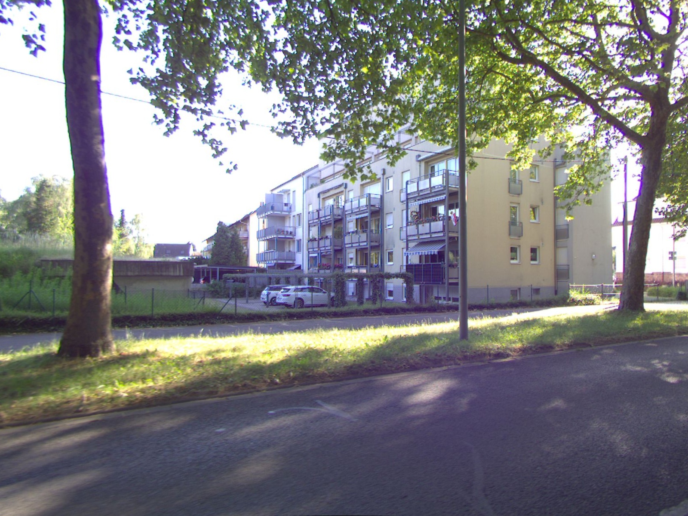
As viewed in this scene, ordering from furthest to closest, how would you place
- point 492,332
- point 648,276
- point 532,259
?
point 648,276
point 532,259
point 492,332

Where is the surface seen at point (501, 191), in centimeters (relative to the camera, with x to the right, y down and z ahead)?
(1028, -418, 2764)

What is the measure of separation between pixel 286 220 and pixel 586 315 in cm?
4211

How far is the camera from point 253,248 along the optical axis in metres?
66.4

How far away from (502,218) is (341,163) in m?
21.9

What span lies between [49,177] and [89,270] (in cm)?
6721

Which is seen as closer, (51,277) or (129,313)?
(129,313)

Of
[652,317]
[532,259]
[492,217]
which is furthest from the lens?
[532,259]

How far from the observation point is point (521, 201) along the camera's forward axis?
28.7 metres

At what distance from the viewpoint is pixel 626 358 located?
712 centimetres

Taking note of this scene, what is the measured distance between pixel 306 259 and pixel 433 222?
63.7 ft

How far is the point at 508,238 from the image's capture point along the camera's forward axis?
27867 mm

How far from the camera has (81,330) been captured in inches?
240

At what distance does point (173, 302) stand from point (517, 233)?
2225 centimetres

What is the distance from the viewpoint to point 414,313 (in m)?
16.4

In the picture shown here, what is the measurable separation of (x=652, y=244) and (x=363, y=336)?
51609 mm

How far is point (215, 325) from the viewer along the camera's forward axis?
1240 centimetres

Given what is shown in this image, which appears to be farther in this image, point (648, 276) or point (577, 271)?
point (648, 276)

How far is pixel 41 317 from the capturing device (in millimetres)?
11364

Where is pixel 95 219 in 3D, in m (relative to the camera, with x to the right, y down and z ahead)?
(-3.48, -0.52, 5.94)

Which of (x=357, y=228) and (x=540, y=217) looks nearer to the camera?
(x=540, y=217)

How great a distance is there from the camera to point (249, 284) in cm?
4345

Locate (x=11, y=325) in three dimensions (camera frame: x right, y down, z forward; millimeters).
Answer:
(-8608, 1682, 11007)
